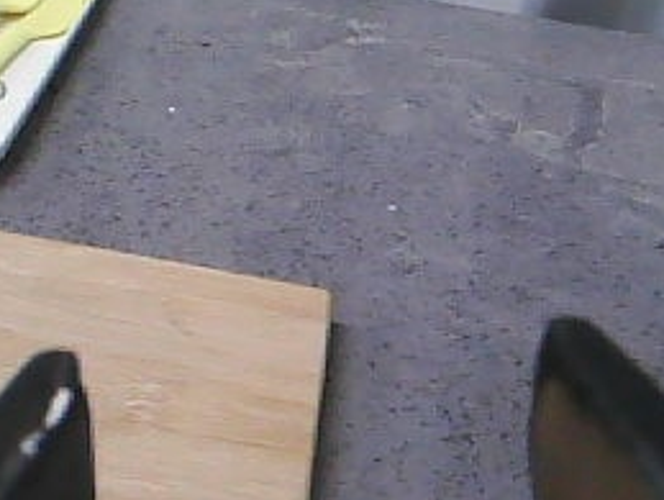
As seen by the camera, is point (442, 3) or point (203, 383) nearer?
point (203, 383)

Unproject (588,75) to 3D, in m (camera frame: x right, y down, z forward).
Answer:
(0.140, -0.095, 0.689)

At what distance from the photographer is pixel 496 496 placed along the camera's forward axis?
1.328 ft

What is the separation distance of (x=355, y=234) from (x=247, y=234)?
4.5 centimetres

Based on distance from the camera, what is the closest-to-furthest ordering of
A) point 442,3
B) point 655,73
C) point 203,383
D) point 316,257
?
point 203,383
point 316,257
point 655,73
point 442,3

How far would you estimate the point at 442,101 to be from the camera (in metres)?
0.633

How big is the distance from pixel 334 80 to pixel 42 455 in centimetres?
54.9

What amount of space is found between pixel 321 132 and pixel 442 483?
22.5cm

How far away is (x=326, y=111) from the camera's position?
606 millimetres

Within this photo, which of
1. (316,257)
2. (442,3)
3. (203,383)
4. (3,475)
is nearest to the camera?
(3,475)

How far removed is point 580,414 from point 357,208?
1.439 ft

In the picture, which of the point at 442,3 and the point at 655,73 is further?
the point at 442,3

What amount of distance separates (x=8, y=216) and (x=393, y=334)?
15.5 centimetres

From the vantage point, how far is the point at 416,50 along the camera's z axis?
684 mm

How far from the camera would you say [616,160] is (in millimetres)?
608

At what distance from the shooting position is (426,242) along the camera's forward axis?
0.521 meters

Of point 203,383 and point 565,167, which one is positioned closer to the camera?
point 203,383

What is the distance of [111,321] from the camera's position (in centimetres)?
41.8

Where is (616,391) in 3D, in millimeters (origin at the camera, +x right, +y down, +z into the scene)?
(22, 11, 100)

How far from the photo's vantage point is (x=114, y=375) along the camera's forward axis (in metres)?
0.397

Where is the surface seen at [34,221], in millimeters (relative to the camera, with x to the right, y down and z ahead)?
(-115, -11, 488)

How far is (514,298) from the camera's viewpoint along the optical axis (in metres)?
0.498
